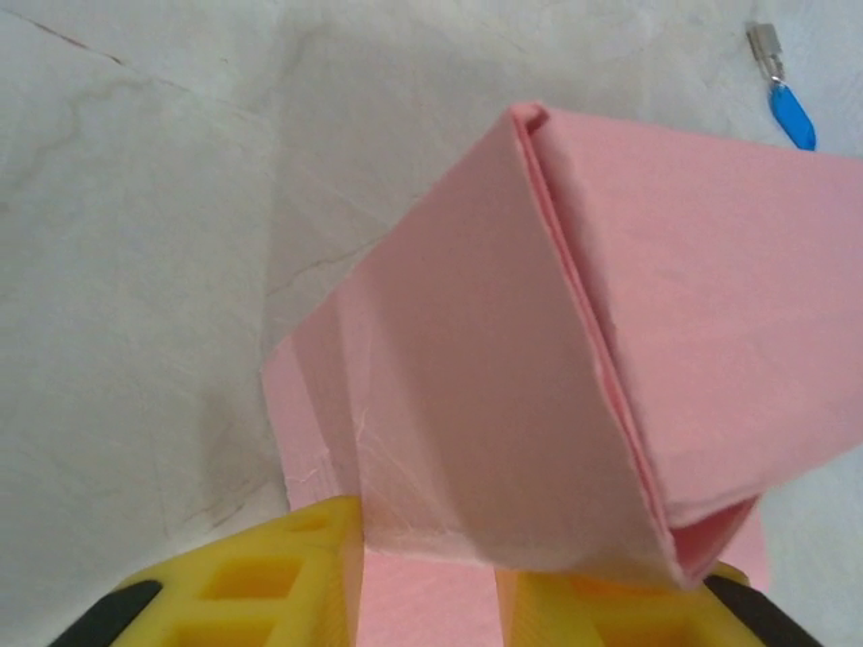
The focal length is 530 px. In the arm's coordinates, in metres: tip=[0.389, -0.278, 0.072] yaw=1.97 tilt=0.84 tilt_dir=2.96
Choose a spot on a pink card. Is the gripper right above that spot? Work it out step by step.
Pink card: at (598, 344)
Spot straight below the gripper: (324, 501)
Offset right in the image ≈ -0.007 m, ignoring height (the point only appears right of the landing spot because of the viewpoint)
Offset up in the image ≈ 0.025 m
Image right, in the arm's axes = (cos(yaw), sin(yaw)) = (cos(1.97), sin(1.97)) = (-0.389, 0.921)
Image up, in the arm's axes = (-sin(yaw), cos(yaw)) = (-0.921, -0.389)
Move = offset right * image right + offset up * image up = -0.007 * (-0.389, 0.921) + 0.025 * (-0.921, -0.389) = (-0.020, -0.016) m
Target = tip + move = (0.389, -0.278) + (-0.020, -0.016) = (0.369, -0.294) m
Distance to move = sqrt((-0.020)^2 + (-0.016)^2) = 0.026 m
Lined up (within 0.02 m)? 0.026 >= 0.02, so no
